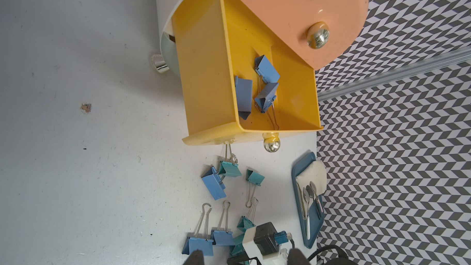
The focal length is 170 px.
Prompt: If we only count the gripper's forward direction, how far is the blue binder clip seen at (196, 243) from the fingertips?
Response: 13.4 cm

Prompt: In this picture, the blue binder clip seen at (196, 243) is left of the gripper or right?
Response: left

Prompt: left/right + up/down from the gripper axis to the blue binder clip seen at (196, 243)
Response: 6.9 cm to the left, 16.7 cm down

